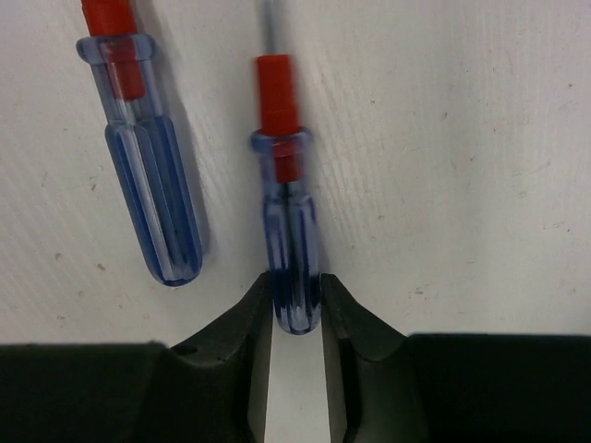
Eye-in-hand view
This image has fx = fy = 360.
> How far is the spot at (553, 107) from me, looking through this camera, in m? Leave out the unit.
0.132
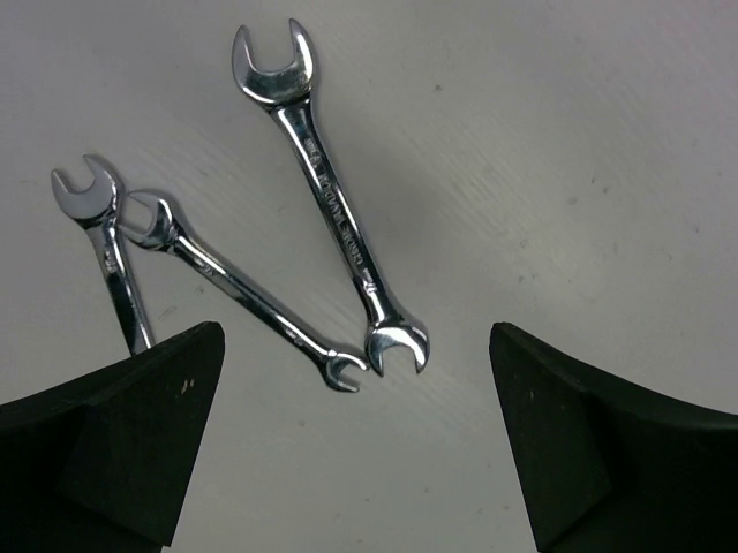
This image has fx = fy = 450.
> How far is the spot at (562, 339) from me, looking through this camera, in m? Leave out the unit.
0.235
